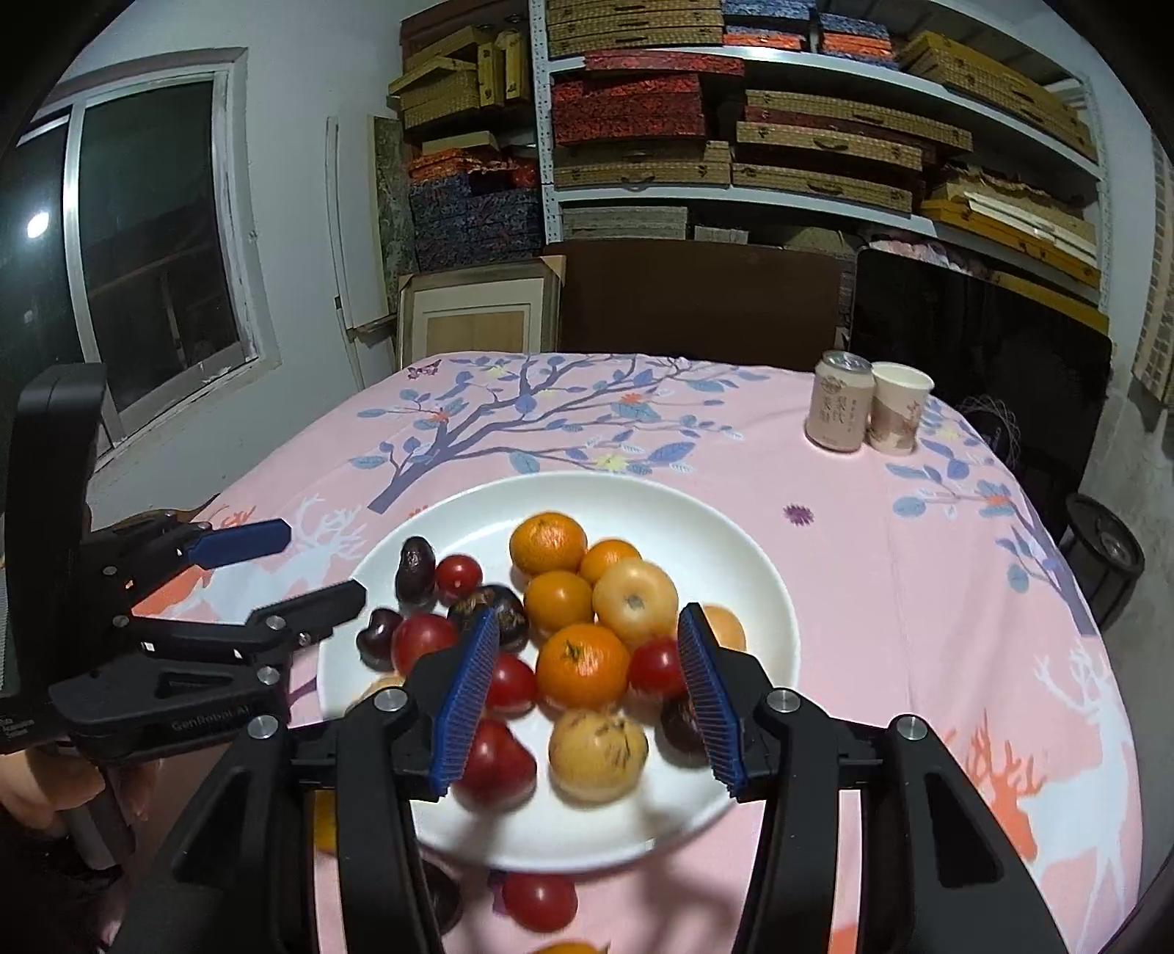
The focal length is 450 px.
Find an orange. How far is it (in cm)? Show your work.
Location: (582, 664)
Endpoints: (536, 667), (629, 667)
Size in pixels = 629 - 536 = 93 px
Real size ≈ 4.2 cm
Depth = focal length * real size / size in pixels = 450 * 4.2 / 93 = 20.3 cm
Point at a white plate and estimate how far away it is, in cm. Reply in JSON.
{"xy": [734, 543], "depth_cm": 26.5}
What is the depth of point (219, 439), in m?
1.000
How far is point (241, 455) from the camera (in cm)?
108.1
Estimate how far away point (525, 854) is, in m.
0.131
